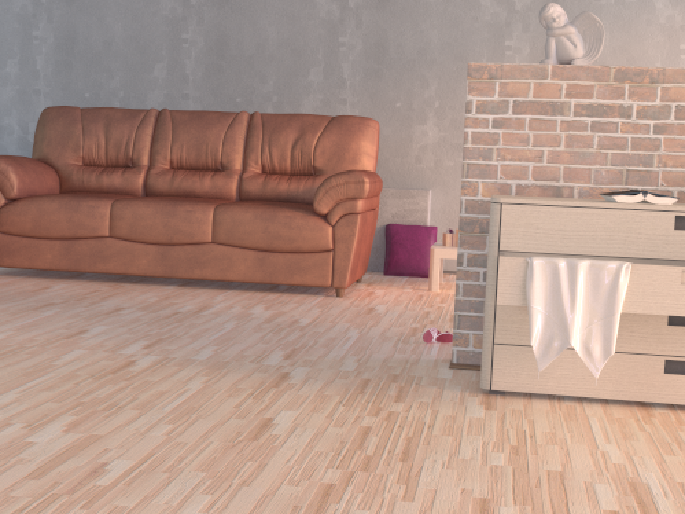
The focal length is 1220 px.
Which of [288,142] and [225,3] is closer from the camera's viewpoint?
[288,142]

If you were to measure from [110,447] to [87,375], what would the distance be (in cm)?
93

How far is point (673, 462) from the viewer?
308 centimetres

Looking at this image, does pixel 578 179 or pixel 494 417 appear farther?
pixel 578 179

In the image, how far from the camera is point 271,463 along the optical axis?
111 inches

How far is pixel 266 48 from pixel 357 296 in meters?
2.30

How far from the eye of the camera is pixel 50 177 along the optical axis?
6.94 metres

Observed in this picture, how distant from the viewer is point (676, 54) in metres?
7.64

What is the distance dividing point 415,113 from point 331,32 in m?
0.76

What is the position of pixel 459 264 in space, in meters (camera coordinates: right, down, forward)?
(0.40, 0.03, 4.25)

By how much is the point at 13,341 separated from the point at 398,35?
13.7ft

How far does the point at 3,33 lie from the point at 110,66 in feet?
2.62

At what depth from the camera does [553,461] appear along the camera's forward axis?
9.90ft

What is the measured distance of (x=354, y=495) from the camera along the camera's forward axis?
260 cm

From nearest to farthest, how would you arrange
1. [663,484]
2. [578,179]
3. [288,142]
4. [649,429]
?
1. [663,484]
2. [649,429]
3. [578,179]
4. [288,142]

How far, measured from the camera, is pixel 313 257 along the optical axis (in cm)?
626

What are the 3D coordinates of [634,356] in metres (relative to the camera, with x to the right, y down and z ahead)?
(0.88, 0.30, 3.75)

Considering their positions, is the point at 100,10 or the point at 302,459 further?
the point at 100,10

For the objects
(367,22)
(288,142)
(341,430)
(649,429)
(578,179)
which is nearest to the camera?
(341,430)

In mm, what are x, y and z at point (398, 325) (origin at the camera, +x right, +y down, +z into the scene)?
(242, 296, 5341)

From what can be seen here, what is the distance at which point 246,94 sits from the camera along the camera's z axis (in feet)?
26.2

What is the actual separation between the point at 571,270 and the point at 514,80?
91 centimetres

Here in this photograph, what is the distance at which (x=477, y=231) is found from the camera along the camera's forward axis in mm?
4236
